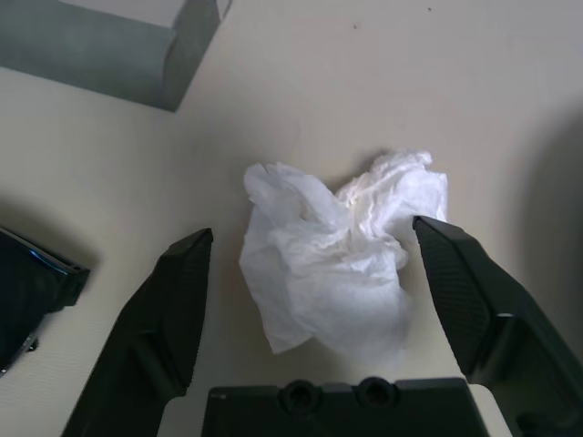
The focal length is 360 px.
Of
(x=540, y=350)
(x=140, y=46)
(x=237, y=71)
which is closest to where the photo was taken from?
(x=540, y=350)

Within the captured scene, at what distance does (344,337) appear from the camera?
0.103 metres

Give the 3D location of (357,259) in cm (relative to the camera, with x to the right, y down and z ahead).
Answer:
(2.1, 1.3, 10.5)

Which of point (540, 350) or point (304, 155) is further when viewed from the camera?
point (304, 155)

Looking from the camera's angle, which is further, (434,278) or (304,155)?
(304,155)

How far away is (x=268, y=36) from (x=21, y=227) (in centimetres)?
13.2

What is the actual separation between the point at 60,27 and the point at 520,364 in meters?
0.181

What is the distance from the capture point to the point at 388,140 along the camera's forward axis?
147mm

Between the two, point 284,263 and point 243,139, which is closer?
point 284,263

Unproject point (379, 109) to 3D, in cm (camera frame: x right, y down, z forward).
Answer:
(4.0, -4.6, 15.3)

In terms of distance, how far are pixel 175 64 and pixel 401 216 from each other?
0.104 meters

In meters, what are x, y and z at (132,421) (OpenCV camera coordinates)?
(-0.032, 0.042, 0.073)

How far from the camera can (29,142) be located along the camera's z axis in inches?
5.69

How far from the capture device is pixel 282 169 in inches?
4.79

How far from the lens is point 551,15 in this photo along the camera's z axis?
17.7 cm

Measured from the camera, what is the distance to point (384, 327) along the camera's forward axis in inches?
4.08

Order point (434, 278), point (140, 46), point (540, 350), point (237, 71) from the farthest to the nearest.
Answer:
point (237, 71) > point (140, 46) > point (434, 278) > point (540, 350)

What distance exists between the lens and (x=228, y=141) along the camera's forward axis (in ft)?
0.478

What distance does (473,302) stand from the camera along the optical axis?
84 mm

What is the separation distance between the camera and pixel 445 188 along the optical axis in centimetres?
12.7

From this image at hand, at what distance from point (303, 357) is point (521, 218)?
0.097 m

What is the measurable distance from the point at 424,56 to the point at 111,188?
14.8 cm

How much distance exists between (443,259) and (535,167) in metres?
0.077
